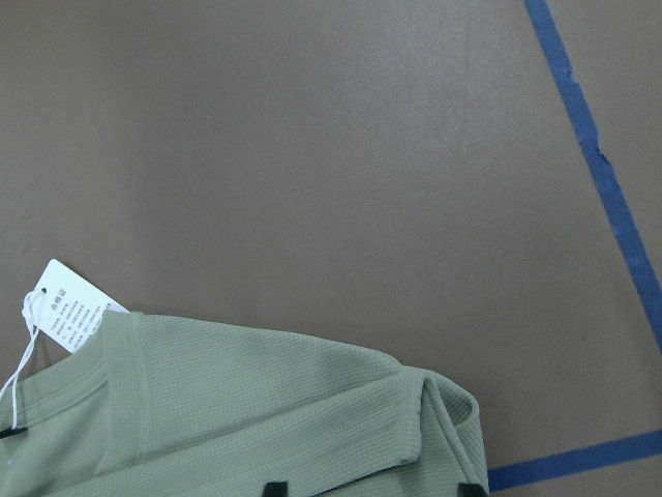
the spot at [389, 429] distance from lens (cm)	23.2
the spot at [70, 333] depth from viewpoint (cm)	27.8
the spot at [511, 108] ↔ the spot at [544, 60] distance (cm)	2.9
